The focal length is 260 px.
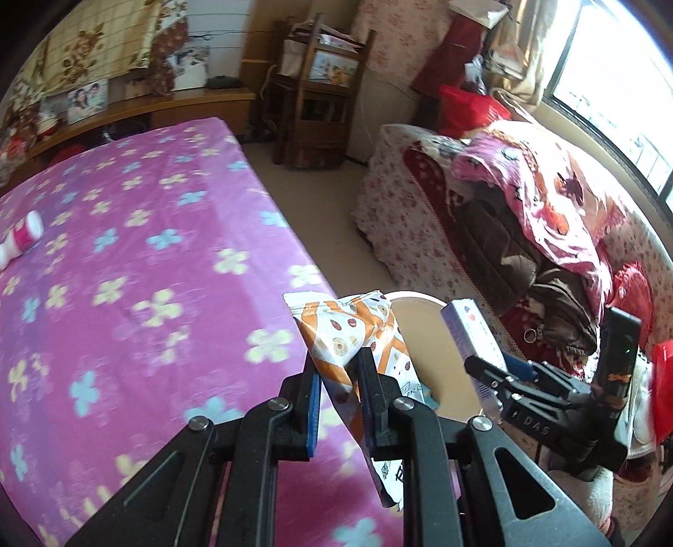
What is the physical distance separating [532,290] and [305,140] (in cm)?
121.3

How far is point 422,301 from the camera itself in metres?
0.428

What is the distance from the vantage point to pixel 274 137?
4.641 feet

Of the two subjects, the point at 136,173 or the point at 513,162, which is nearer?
the point at 136,173

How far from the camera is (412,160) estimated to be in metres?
0.645

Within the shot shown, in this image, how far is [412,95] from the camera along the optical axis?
3.842ft

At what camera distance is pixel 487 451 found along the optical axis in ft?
0.168

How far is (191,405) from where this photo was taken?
0.164 metres

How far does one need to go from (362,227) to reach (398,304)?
0.659m

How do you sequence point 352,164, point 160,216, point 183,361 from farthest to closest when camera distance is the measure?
point 352,164
point 160,216
point 183,361

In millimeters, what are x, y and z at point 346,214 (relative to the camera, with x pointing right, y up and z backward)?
(48, 339, -1146)

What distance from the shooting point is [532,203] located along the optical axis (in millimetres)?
491

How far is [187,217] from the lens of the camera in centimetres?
28.6

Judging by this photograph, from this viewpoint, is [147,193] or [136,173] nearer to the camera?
[147,193]

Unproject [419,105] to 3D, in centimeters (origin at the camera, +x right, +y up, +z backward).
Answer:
(49.3, 108.4, -118.9)

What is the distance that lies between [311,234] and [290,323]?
0.805 meters

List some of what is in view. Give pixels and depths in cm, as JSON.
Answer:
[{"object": "orange snack wrapper", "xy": [353, 333], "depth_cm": 12.0}, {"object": "bed", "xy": [147, 253], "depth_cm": 23.7}]

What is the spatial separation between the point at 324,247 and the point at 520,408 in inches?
35.38
